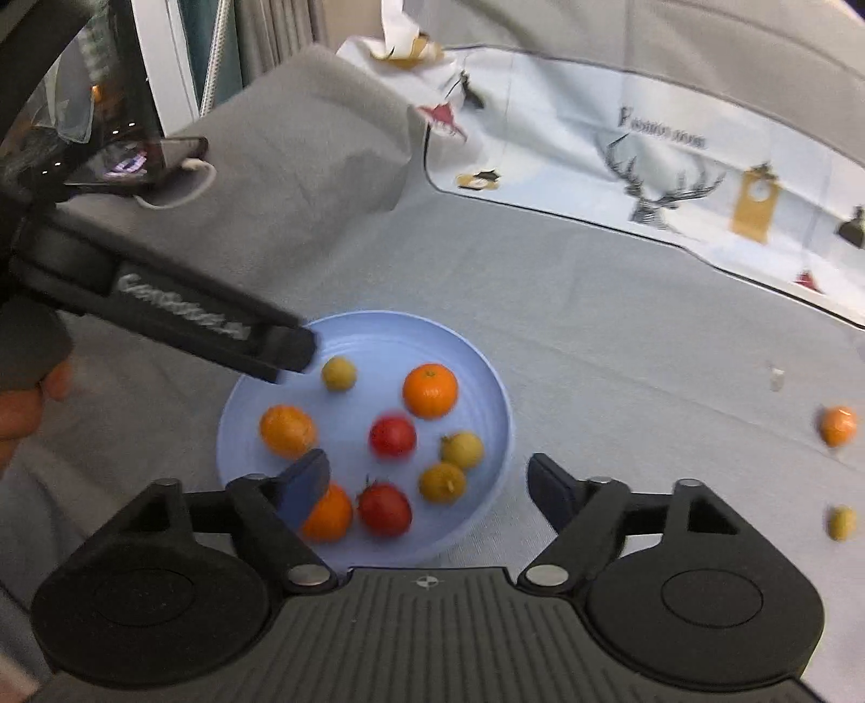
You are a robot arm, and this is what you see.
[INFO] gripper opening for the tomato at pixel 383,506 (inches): 1.3
